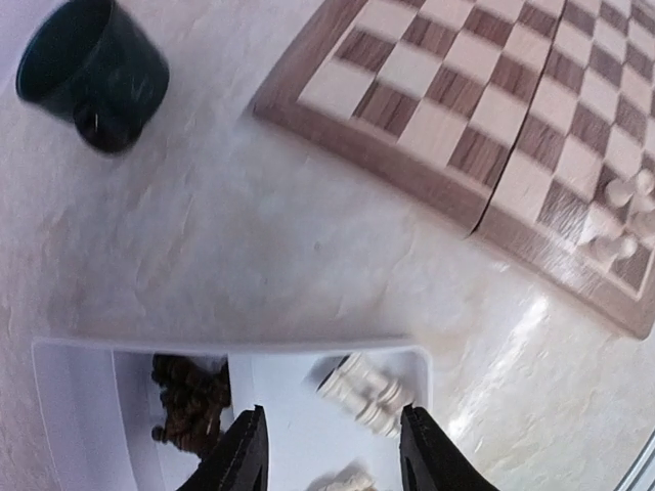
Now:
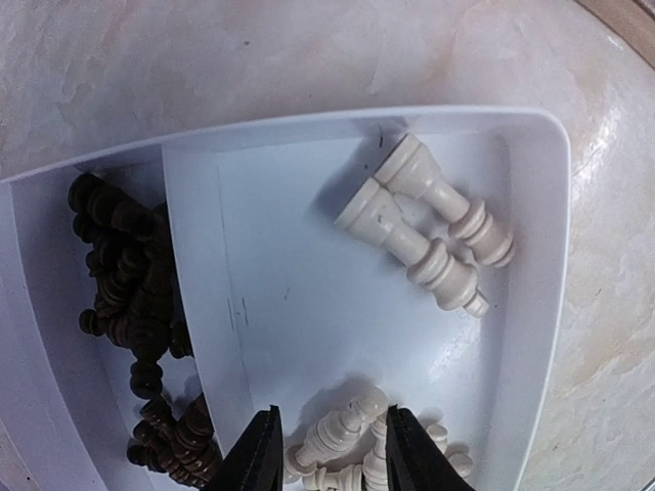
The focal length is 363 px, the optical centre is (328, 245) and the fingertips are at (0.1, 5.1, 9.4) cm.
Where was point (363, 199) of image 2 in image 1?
[331, 382]
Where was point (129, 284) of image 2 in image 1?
[192, 415]
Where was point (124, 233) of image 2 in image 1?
[192, 387]
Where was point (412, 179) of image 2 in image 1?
[358, 371]
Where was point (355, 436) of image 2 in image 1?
out of view
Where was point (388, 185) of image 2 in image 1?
[345, 374]
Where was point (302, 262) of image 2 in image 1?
[297, 409]
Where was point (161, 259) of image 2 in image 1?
[216, 403]
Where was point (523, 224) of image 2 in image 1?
[420, 389]
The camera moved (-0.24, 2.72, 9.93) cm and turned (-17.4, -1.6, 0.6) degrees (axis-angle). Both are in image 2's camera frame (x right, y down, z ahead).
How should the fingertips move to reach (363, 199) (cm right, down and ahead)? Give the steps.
Same point in image 1: (331, 382)
Lens distortion: too large to triangulate
Depth ≈ 10.0 cm
Right of the camera = (x - centre x) * depth / focal length = (363 - 328) * 10.0 / 363 = 1.0 cm
Down from the camera = (y - centre y) * depth / focal length = (199 - 245) * 10.0 / 363 = -1.3 cm
Offset = (right, down, depth) - fingertips = (1.0, -1.3, 10.0) - (0.1, 5.1, 9.4) = (0.9, -6.4, 0.6) cm
If I closed now, would that point be between the fingertips? no
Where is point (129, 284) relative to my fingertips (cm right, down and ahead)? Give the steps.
Same point in image 1: (192, 415)
Lens distortion: noticeable, but triangulation still works here
Corrected for the turn = (192, 415) rotated by (17.4, 1.6, -0.6) degrees = (216, 294)
Parallax in x = 216 - 129 = 87 px
Pixels from centre = 216 - 328 = -112 px
Depth = (focal length * move right - pixels from centre * move ahead) / parallax = (363 * (-0.24) - (-112) * 9.93) / 87 = (-87.12 - (-1112.16)) / 87 = 1025.04 / 87 = 11.8 cm
Right of the camera ≈ -7.3 cm
Down from the camera ≈ 1.4 cm
Offset = (right, down, depth) - fingertips = (-7.3, 1.4, 11.8) - (0.1, 5.1, 9.4) = (-7.4, -3.7, 2.4) cm
If I closed now, would that point be between the fingertips? no
